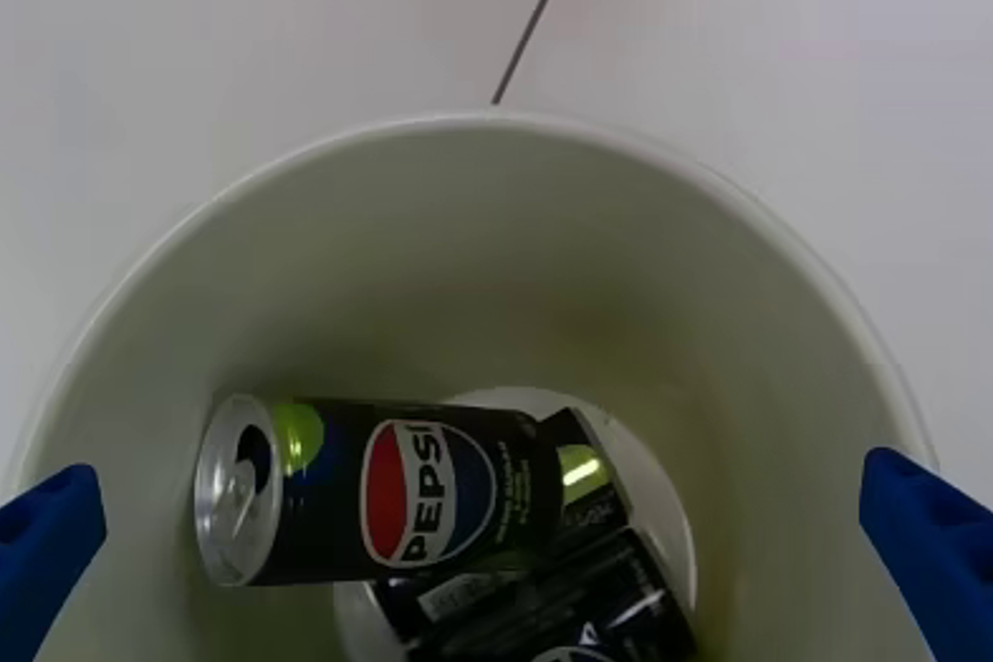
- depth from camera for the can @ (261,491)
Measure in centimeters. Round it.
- 27 cm, roughly.
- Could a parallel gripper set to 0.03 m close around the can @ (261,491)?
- No.
